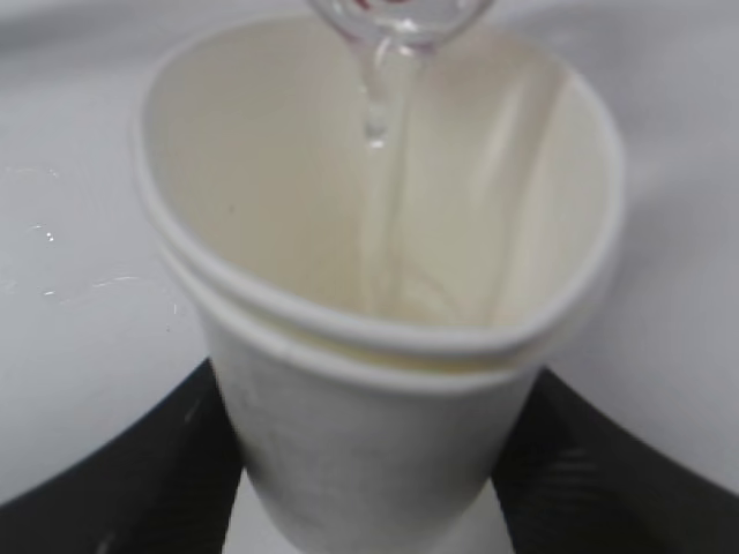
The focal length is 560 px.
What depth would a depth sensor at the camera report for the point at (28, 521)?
6 centimeters.
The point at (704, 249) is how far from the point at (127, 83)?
31 centimeters.
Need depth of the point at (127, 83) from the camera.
33 centimeters.
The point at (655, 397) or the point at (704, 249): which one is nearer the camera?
The point at (655, 397).
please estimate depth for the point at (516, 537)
10 centimeters.
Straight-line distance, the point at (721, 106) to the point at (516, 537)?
24 centimeters.
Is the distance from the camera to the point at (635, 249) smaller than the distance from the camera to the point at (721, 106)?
Yes.
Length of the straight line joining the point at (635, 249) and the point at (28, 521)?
20 centimeters.
